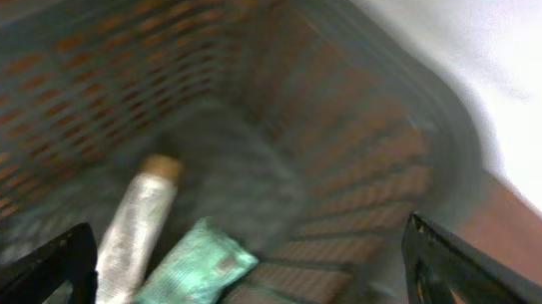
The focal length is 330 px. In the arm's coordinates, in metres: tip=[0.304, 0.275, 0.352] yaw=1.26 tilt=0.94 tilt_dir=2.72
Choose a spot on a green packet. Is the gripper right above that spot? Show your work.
Green packet: at (207, 264)
Going straight down, the gripper lands at: (200, 276)
Error right in the image ≈ 0.006 m
Error up in the image ≈ 0.012 m
Image right, in the arm's axes = (cos(yaw), sin(yaw)) = (cos(1.26), sin(1.26)) = (0.306, 0.952)
Image up, in the arm's axes = (-sin(yaw), cos(yaw)) = (-0.952, 0.306)
Move = error right * image right + error up * image up = 0.006 * (0.306, 0.952) + 0.012 * (-0.952, 0.306) = (-0.010, 0.009) m
New position = tip + move = (0.304, 0.275) + (-0.010, 0.009) = (0.294, 0.284) m
Length of the move = sqrt((-0.010)^2 + 0.009^2) = 0.013 m
Lined up (within 0.02 m)? 0.013 < 0.02, so yes
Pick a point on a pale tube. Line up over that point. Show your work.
Pale tube: at (138, 229)
Going straight down, the gripper lands at: (200, 276)
Error right in the image ≈ -0.069 m
Error up in the image ≈ 0.043 m
Image right, in the arm's axes = (cos(yaw), sin(yaw)) = (cos(1.26), sin(1.26)) = (0.306, 0.952)
Image up, in the arm's axes = (-sin(yaw), cos(yaw)) = (-0.952, 0.306)
Move = error right * image right + error up * image up = -0.069 * (0.306, 0.952) + 0.043 * (-0.952, 0.306) = (-0.062, -0.053) m
New position = tip + move = (0.304, 0.275) + (-0.062, -0.053) = (0.242, 0.222) m
Length of the move = sqrt((-0.062)^2 + (-0.053)^2) = 0.082 m
Lined up already (within 0.02 m)? 0.082 >= 0.02, so no
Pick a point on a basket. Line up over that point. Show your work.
Basket: at (322, 95)
Going straight down, the gripper lands at: (200, 276)
Error right in the image ≈ 0.106 m
Error up in the image ≈ 0.163 m
Image right, in the arm's axes = (cos(yaw), sin(yaw)) = (cos(1.26), sin(1.26)) = (0.306, 0.952)
Image up, in the arm's axes = (-sin(yaw), cos(yaw)) = (-0.952, 0.306)
Move = error right * image right + error up * image up = 0.106 * (0.306, 0.952) + 0.163 * (-0.952, 0.306) = (-0.123, 0.151) m
New position = tip + move = (0.304, 0.275) + (-0.123, 0.151) = (0.181, 0.426) m
Length of the move = sqrt((-0.123)^2 + 0.151^2) = 0.195 m
Lined up already (within 0.02 m)? 0.195 >= 0.02, so no
